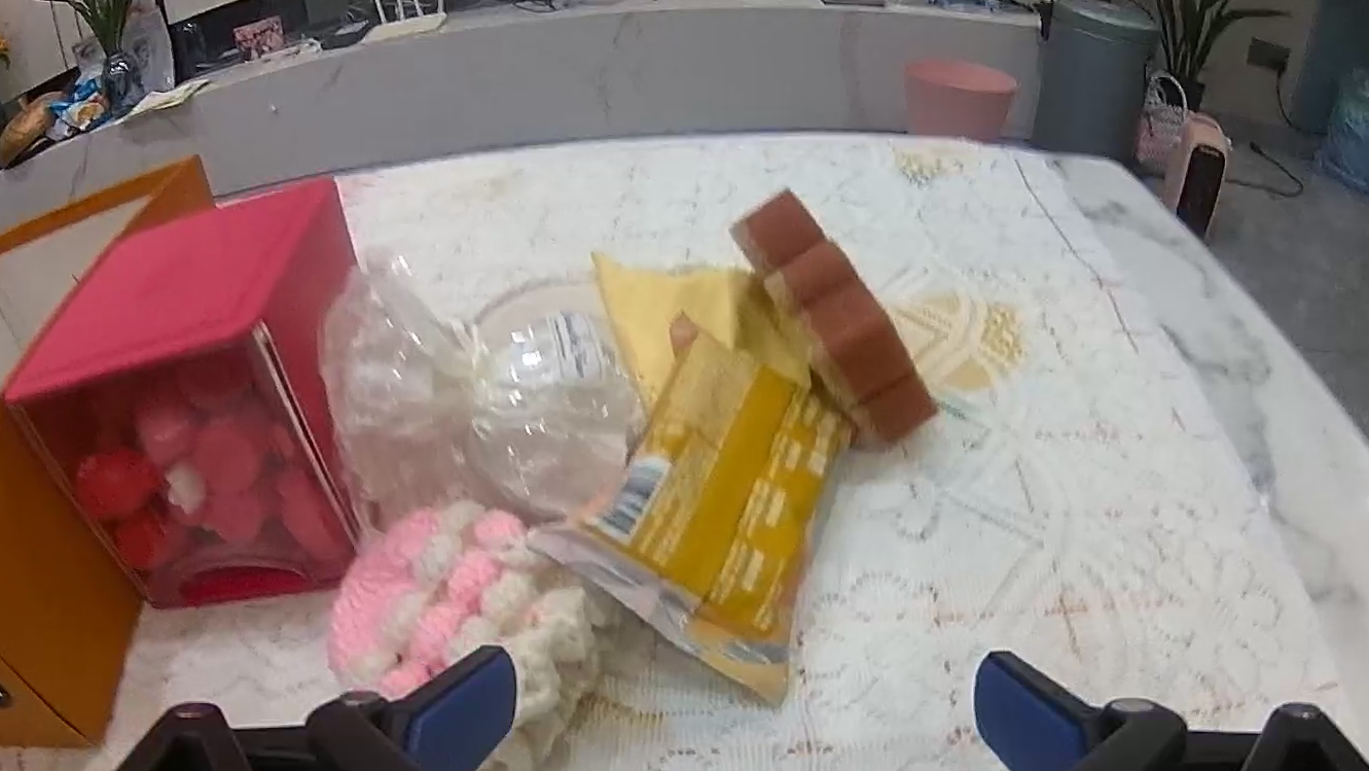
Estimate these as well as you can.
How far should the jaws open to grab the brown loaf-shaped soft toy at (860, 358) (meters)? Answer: about 0.028 meters
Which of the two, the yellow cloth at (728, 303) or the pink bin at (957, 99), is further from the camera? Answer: the pink bin
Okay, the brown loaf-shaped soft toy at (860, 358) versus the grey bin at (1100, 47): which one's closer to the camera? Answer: the brown loaf-shaped soft toy
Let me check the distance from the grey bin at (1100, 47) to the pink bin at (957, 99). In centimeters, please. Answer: about 40.7 centimeters
